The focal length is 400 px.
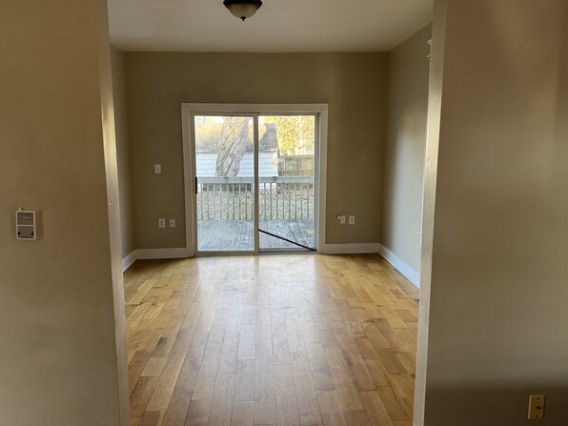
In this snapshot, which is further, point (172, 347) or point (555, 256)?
point (172, 347)

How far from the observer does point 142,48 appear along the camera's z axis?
15.7 feet

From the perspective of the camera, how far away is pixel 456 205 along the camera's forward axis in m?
1.57

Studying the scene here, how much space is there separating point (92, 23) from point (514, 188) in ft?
5.48

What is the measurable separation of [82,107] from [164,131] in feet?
12.5

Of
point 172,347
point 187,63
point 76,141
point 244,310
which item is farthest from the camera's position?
point 187,63

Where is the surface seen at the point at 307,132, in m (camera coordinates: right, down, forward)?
(0.31, -1.08, 5.39)

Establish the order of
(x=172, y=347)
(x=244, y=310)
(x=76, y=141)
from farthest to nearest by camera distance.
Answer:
1. (x=244, y=310)
2. (x=172, y=347)
3. (x=76, y=141)

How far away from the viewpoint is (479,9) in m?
1.45

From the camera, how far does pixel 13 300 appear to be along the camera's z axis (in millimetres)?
1545

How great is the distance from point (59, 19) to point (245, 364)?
2.18m

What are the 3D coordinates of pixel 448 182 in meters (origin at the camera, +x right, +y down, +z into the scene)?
(0.64, -0.12, 1.55)

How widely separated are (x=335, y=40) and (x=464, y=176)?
348 cm

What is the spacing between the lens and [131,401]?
2302 mm

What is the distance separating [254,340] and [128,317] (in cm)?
120

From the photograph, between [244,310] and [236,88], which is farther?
[236,88]

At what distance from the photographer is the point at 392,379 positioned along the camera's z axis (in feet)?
8.28

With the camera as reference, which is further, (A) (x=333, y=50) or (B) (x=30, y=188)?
(A) (x=333, y=50)

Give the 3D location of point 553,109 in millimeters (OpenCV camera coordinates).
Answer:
(1027, -396, 1524)

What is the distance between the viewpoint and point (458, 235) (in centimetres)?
159

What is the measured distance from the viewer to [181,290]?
163 inches

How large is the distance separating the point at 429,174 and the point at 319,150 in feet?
12.3

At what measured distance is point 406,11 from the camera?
3.49 meters
